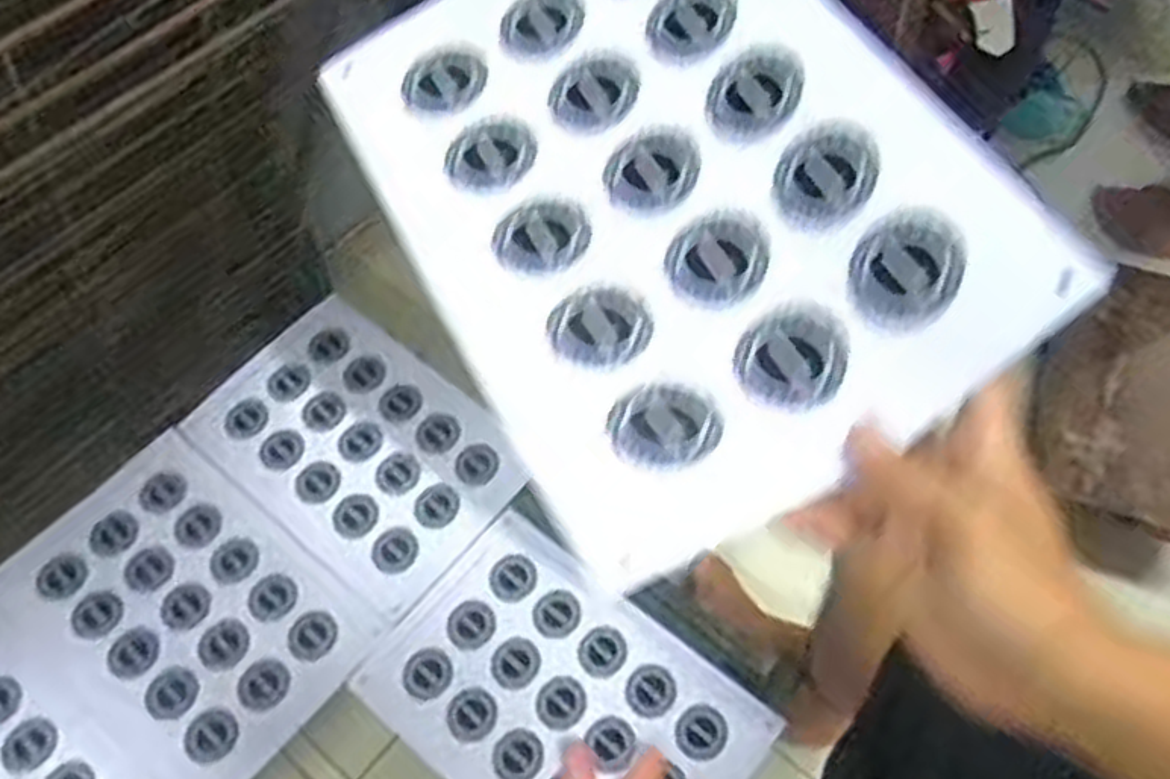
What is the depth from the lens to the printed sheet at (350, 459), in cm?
106.2
